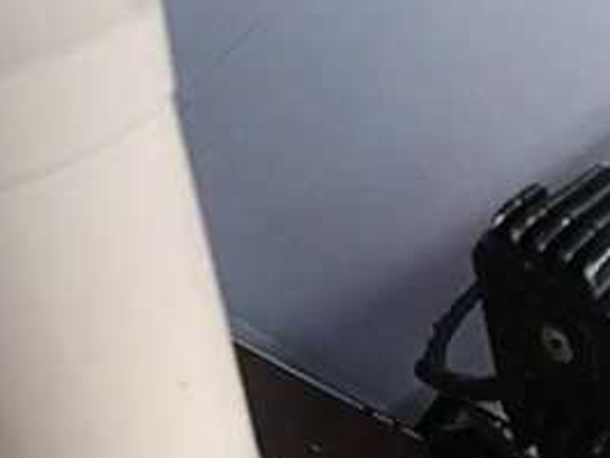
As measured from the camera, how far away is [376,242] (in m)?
0.676

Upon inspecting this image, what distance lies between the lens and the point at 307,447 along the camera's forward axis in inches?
23.93

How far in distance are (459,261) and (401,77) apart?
0.166 metres

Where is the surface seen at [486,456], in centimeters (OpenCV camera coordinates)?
(4.5, 5.5, 18.1)

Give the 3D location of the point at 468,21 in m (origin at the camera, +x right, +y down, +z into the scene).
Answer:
(0.129, -0.156, 0.575)

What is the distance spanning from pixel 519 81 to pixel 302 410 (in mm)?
318

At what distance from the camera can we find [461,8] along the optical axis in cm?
57.3

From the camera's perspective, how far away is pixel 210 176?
27.48 inches

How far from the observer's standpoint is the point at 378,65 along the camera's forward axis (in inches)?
24.03

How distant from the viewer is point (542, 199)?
122mm

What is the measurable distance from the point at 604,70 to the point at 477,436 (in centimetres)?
45.6

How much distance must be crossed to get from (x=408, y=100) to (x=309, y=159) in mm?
103

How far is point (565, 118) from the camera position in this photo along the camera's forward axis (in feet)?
1.925

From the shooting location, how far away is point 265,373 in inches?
26.09

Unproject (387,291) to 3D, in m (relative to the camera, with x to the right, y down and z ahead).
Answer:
(0.074, 0.056, 0.693)

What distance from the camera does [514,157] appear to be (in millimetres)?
611
